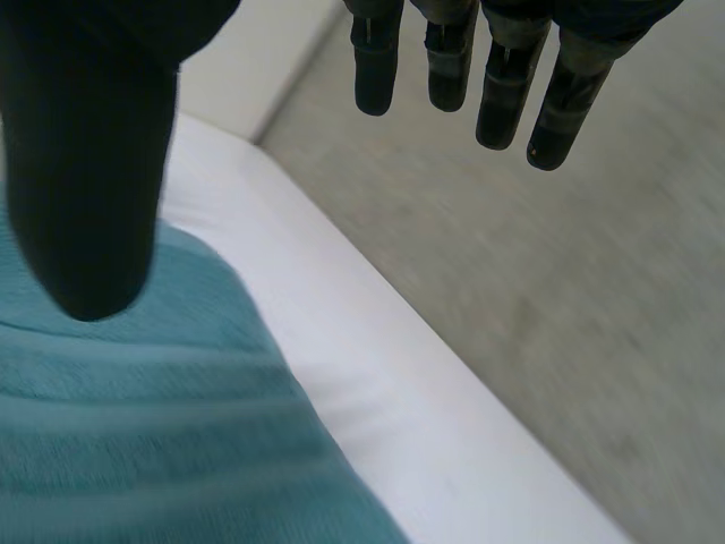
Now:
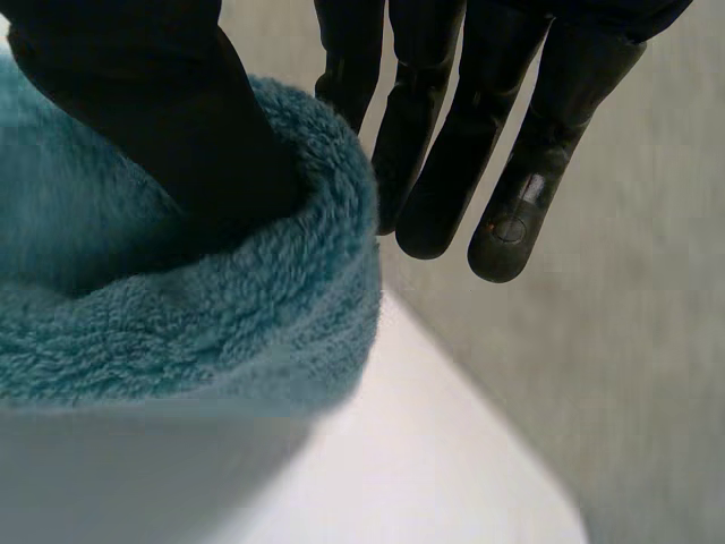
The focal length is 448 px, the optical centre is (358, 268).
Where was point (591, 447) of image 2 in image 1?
out of view
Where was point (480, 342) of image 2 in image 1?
out of view
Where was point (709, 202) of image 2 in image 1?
out of view
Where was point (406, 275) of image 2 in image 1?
[640, 511]
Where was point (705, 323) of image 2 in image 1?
out of view
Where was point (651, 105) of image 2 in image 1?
out of view
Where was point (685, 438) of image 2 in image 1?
out of view
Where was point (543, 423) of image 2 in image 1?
out of view
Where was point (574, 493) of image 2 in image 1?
out of view
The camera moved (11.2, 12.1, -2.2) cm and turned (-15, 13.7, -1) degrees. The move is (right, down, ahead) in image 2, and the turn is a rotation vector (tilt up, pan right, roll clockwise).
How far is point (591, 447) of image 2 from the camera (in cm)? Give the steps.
In image 1: out of view, so can't triangulate
Depth by eye ~ 58.2 cm
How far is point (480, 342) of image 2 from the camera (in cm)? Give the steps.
In image 1: out of view, so can't triangulate
Depth by eye ~ 61.3 cm
